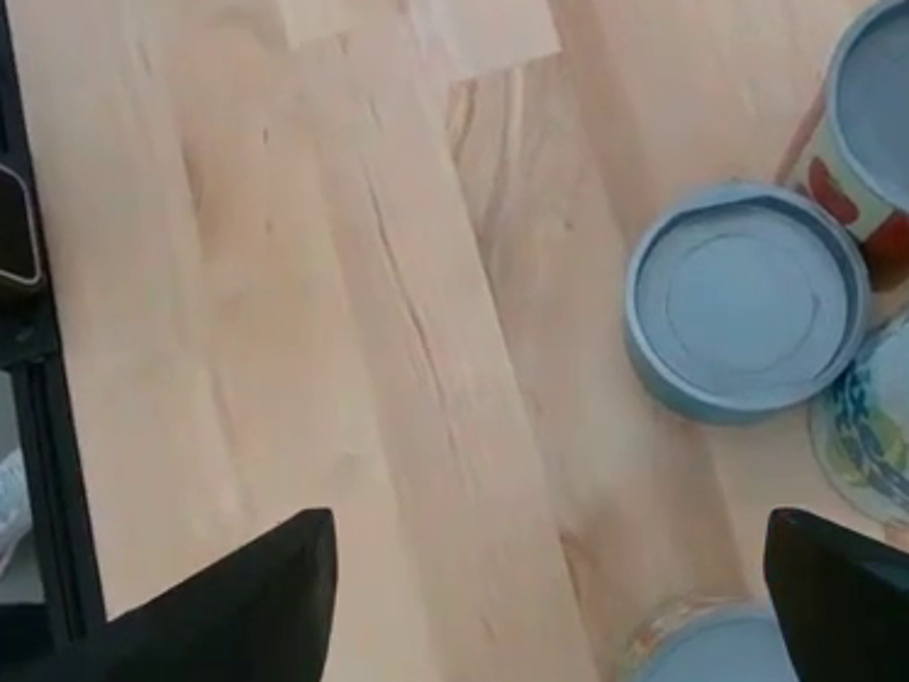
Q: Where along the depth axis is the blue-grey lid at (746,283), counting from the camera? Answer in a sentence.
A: The blue-grey lid at (746,283) lies at roughly 0.22 m from the camera.
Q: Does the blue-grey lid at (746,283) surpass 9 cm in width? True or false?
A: False.
